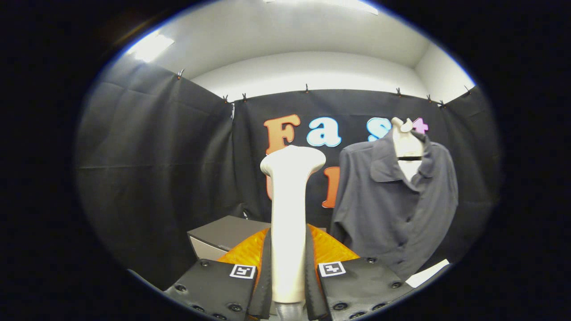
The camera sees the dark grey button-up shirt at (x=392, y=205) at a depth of 0.30 meters.
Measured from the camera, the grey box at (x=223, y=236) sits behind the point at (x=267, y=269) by 0.39 meters.
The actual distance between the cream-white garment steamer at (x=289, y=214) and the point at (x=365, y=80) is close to 1.50 meters.
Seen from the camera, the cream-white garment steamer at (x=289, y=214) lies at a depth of 0.12 meters.
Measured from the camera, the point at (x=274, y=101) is 1.14 meters away.
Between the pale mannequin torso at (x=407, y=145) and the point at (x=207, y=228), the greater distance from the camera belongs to the point at (x=207, y=228).
